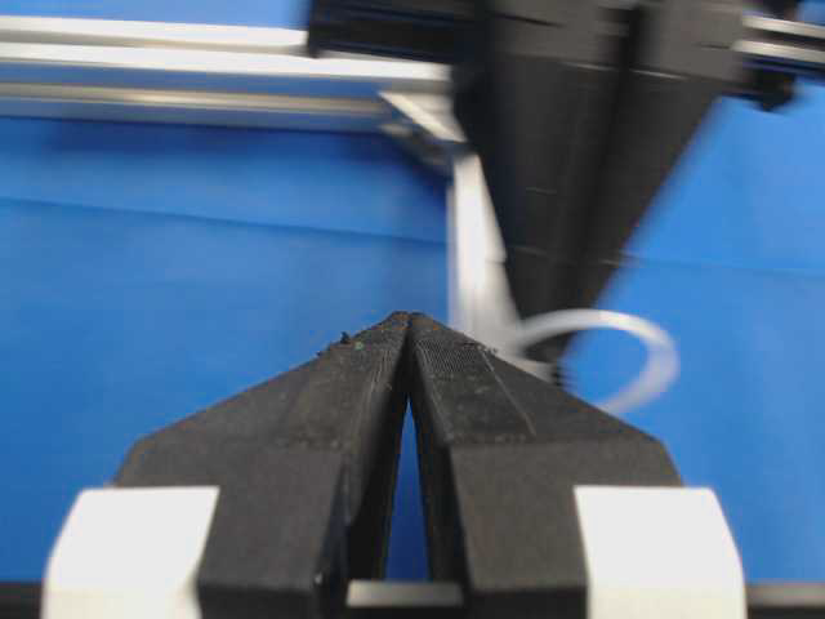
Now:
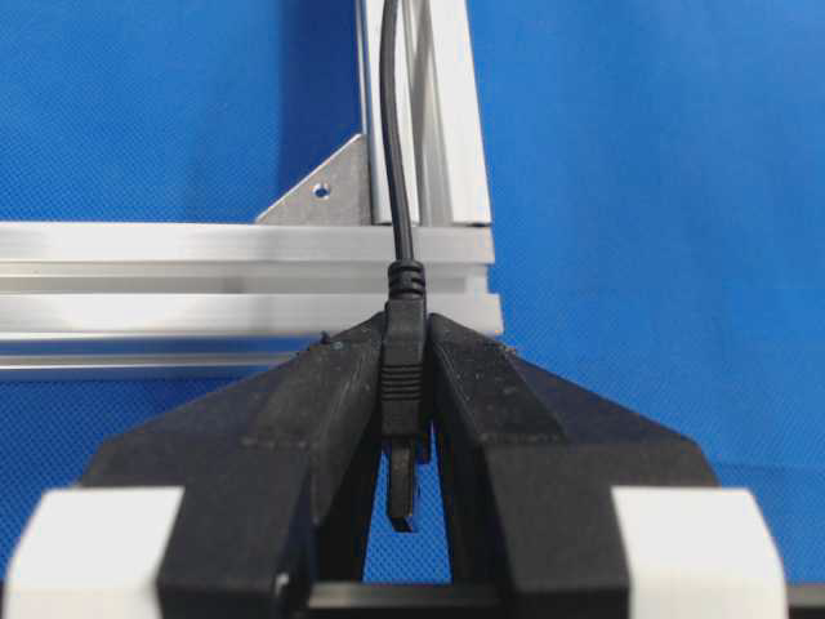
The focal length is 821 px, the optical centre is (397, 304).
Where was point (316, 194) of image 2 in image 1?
out of view
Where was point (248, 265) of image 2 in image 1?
out of view
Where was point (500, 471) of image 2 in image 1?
on the gripper
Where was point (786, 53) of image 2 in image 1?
out of view
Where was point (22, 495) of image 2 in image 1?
out of view
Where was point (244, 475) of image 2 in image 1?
on the gripper
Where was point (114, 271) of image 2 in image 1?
out of view
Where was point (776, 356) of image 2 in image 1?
out of view
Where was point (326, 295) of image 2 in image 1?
out of view
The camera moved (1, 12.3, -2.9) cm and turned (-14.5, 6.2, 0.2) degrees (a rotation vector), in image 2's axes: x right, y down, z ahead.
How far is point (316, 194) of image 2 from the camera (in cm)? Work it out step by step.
In image 1: out of view, so can't triangulate
Depth by eye ≈ 21.7 cm
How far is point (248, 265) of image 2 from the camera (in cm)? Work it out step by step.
In image 1: out of view, so can't triangulate
Depth by eye ≈ 19.8 cm
